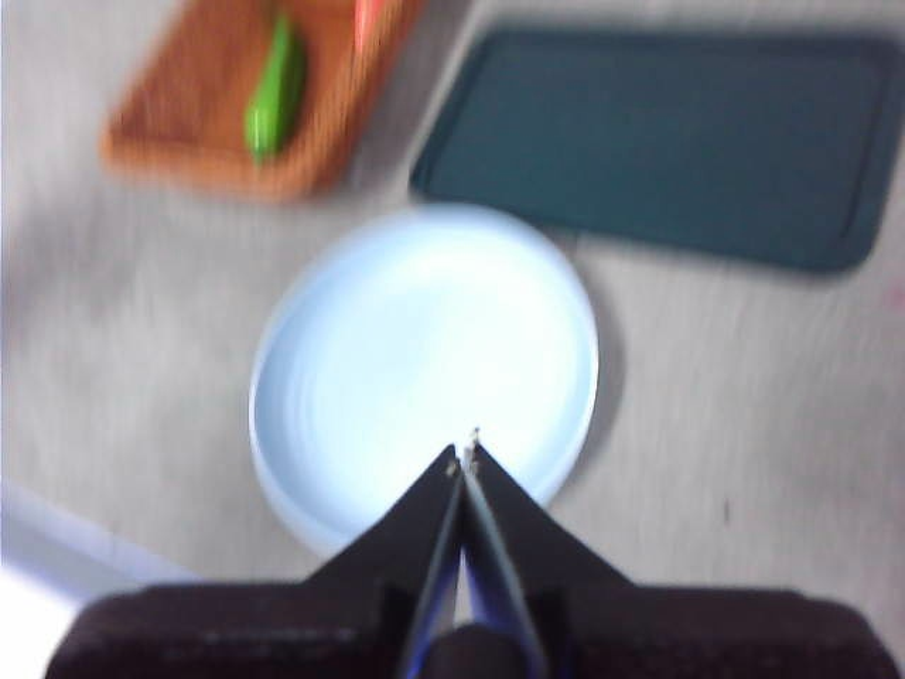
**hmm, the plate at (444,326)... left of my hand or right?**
left

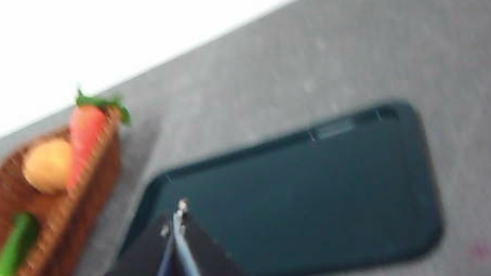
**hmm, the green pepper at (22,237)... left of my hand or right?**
left

